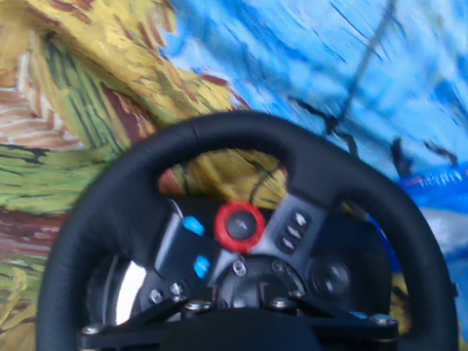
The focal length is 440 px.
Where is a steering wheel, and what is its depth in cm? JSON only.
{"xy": [119, 222], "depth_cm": 27.7}
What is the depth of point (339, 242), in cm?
37.8
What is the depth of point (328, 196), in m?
0.320
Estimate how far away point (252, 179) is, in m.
0.429
